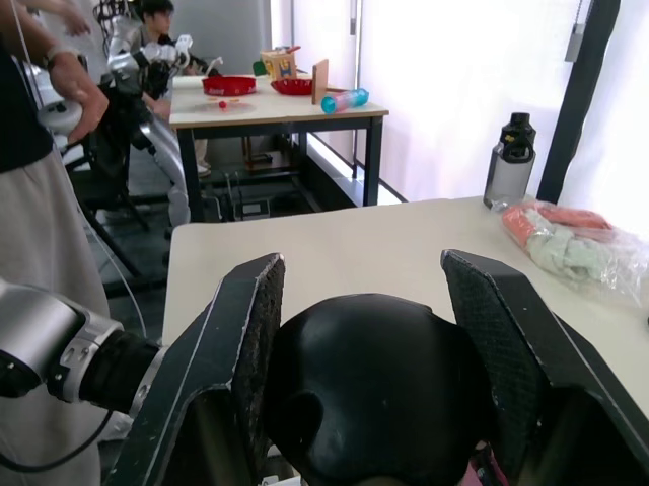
[request] Hey, which is nearer the camera, point (x=583, y=296) or the black handle at (x=379, y=390)?
[reply] The black handle at (x=379, y=390), it seems.
[request] i need the depth for point (x=411, y=375)
Report lengths in centimetres.
[reply] Around 6.9cm.
[request] I need the actual distance from point (x=411, y=375) to the black handle at (x=379, y=390), not the on-screen one. Report lengths in centimetres.
[reply] Roughly 0.6cm in a straight line.
[request] Where along the depth axis is point (x=591, y=239), counting from the camera, in centimetres?
[reply] It's roughly 63.6cm from the lens.
[request] Distance of point (x=546, y=228) from the lens, in centimetres?
[reply] 66.2cm, roughly.
[request] Along the viewing direction, how far away is point (x=514, y=462), in centimetres?
[reply] The camera is 6.6cm from point (x=514, y=462).
